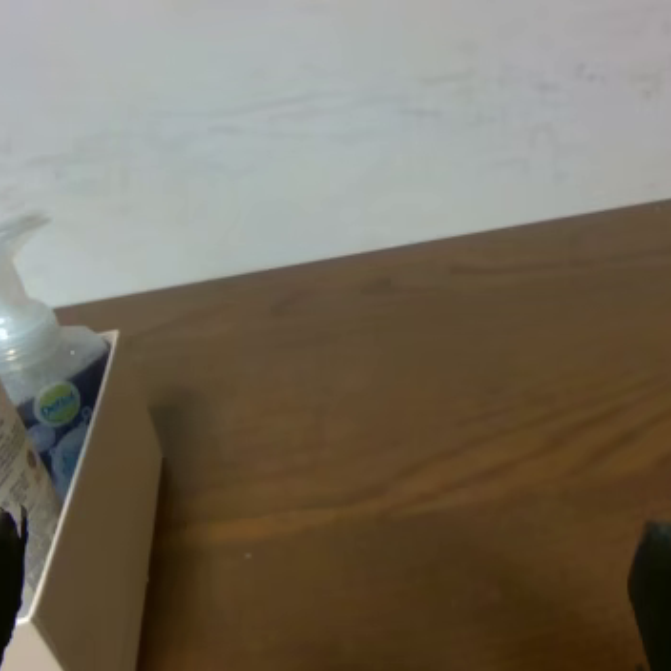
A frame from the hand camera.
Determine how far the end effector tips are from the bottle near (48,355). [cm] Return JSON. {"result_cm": 24.7}
